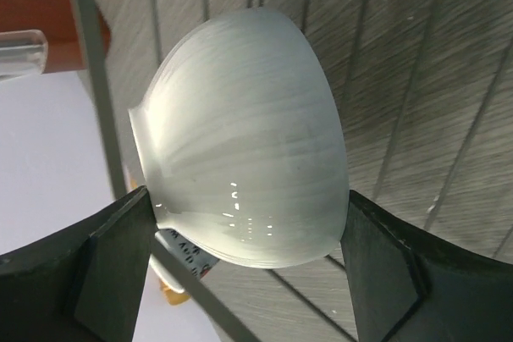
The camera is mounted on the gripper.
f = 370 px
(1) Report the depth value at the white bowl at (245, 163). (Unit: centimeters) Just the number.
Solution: 11.3
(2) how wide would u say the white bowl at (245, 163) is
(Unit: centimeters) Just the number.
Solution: 7.1
